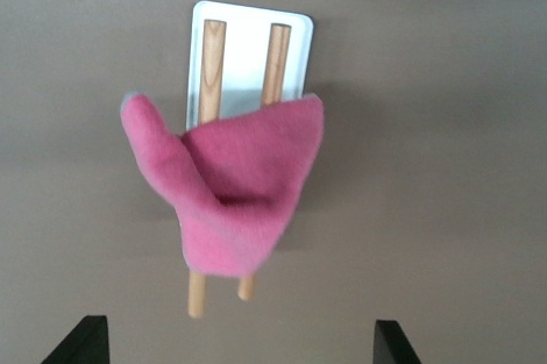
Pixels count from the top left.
To center the fabric at [232, 176] on the tool axis, the gripper moves 0.015 metres left and 0.049 metres up.
Along the tool axis, the fabric at [232, 176] sits beyond the tool tip by 0.138 metres.
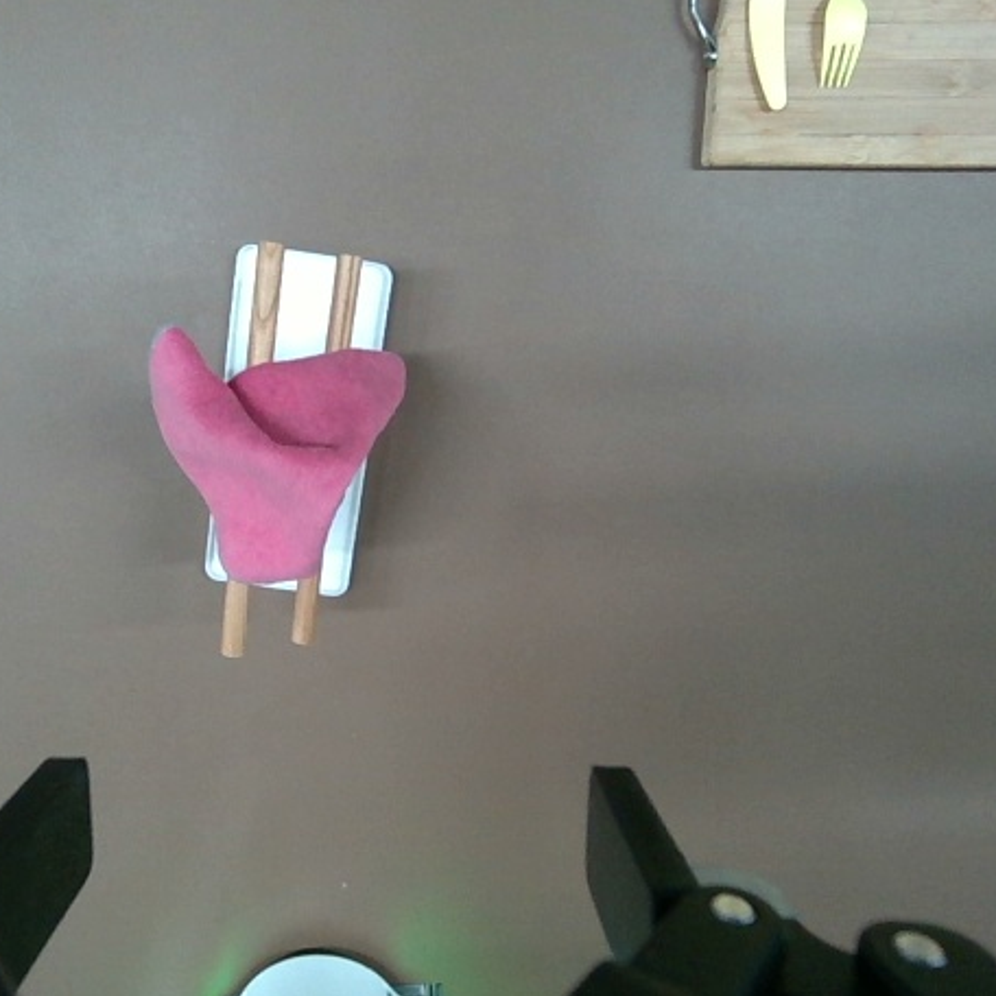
To center the fabric at [271, 442] on the tool axis, the gripper moves 0.051 metres left and 0.065 metres up.
Along the tool axis, the fabric at [271, 442] sits beyond the tool tip by 0.268 metres.
